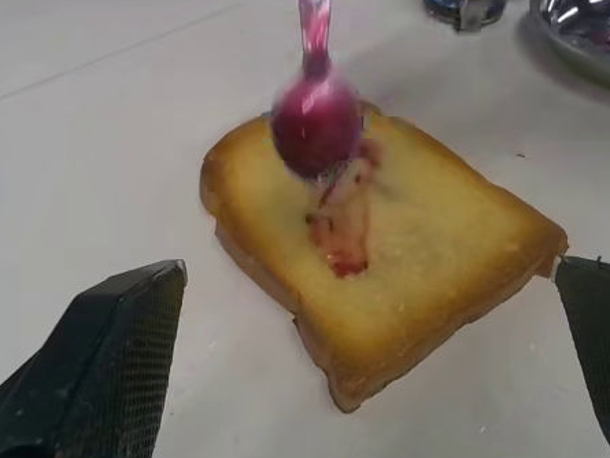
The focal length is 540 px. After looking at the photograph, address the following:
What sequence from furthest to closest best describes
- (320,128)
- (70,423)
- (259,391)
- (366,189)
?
(366,189) > (259,391) > (320,128) > (70,423)

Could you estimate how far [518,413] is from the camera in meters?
0.179

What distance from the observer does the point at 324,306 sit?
18.5 centimetres

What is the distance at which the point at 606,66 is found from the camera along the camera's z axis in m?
0.297

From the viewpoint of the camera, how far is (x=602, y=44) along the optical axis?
13.52 inches

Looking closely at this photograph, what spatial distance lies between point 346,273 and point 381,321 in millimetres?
23

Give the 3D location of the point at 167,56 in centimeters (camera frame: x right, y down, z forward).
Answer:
(-8.2, -10.3, 33.1)

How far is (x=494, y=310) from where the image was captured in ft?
0.680

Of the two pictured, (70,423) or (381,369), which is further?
(381,369)

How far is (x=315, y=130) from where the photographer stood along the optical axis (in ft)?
0.504

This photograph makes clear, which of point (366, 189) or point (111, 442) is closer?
point (111, 442)

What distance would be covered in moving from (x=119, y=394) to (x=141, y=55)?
29.8 centimetres

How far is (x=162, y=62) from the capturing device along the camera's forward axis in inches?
12.86

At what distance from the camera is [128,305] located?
0.253ft

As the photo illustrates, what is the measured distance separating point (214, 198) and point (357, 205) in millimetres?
59

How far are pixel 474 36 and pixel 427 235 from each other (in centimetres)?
20.7

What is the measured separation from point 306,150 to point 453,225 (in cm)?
8.1

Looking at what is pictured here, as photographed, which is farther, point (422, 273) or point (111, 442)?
point (422, 273)

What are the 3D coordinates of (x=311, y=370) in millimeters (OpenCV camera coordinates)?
(2, 50, 191)

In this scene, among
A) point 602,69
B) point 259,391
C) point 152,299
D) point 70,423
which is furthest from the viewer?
point 602,69

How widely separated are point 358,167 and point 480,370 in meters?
0.096

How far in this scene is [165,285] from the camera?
9.4 centimetres

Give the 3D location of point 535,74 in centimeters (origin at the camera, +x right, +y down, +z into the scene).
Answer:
(14.0, -9.4, 32.4)
